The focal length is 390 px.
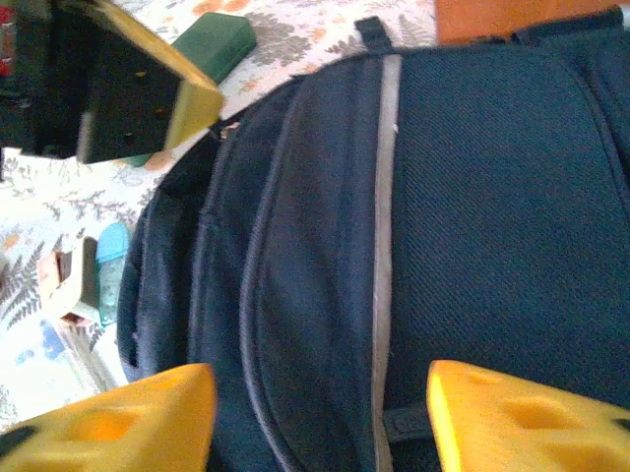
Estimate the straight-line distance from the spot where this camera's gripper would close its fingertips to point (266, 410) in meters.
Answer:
0.04

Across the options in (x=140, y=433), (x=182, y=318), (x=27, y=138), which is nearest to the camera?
(x=140, y=433)

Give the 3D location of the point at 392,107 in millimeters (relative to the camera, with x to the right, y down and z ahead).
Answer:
(39, -67, 202)

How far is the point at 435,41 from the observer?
362mm

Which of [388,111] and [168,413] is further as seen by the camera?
[388,111]

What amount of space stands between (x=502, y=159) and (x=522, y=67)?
0.07 m

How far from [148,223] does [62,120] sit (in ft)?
0.18

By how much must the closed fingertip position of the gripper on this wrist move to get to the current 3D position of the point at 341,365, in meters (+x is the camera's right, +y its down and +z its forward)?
(0.007, 0.013, 0.050)

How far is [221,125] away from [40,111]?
0.09m

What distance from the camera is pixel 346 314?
0.15 meters

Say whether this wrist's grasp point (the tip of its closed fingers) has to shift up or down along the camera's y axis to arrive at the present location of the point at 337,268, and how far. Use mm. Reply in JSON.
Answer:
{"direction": "up", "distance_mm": 22}

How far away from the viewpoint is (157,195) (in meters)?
0.20

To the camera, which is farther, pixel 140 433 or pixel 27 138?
pixel 27 138

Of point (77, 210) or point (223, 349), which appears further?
point (77, 210)

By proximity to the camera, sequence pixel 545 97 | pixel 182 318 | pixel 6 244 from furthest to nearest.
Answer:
pixel 6 244, pixel 545 97, pixel 182 318

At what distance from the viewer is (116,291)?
269 millimetres

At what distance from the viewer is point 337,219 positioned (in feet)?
0.56

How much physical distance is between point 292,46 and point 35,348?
0.35m

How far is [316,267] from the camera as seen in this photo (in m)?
0.16

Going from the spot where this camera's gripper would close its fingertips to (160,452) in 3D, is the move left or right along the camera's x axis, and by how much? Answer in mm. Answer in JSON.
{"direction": "left", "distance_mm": 28}

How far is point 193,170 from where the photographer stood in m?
0.21

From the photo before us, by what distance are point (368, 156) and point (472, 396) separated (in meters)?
0.13

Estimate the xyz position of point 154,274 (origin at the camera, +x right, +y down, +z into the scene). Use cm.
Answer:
(-7.3, 1.7, 17.1)

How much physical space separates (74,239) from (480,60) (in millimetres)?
334

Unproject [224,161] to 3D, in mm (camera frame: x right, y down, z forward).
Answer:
(-45, -36, 185)

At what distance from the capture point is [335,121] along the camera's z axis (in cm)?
19.9

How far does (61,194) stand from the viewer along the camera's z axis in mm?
355
